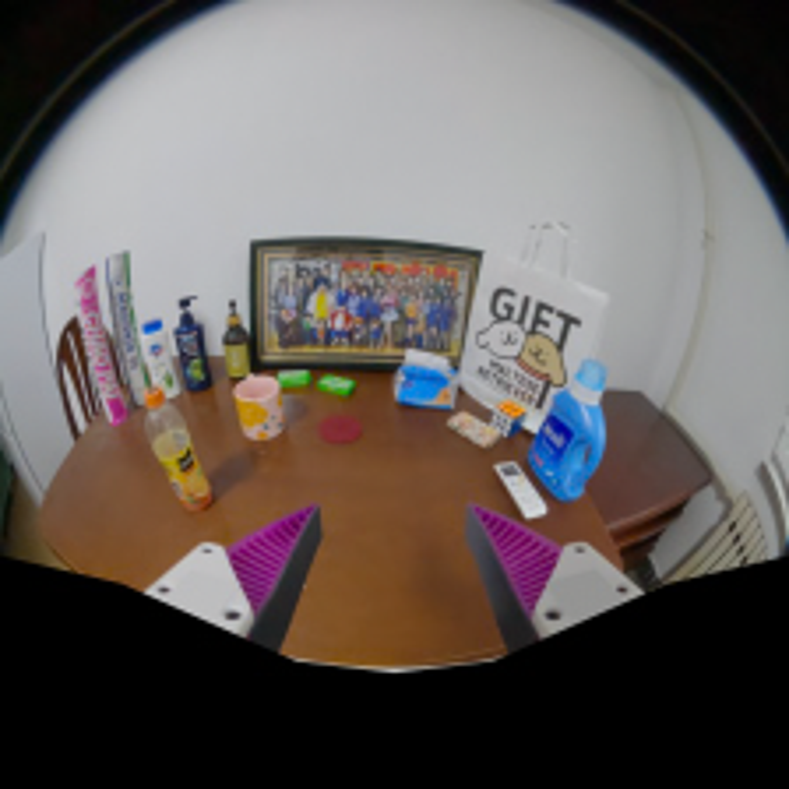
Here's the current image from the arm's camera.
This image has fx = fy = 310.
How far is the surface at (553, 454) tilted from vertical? Roughly 3°
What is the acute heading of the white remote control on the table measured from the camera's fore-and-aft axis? Roughly 15°
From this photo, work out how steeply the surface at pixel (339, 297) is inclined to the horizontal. Roughly 79°
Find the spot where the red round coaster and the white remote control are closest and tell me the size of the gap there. Roughly 27.2 cm
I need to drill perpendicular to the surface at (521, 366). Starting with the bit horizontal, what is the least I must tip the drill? Roughly 3°
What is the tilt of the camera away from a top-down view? Roughly 59°
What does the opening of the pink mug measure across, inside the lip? Roughly 9.1 cm
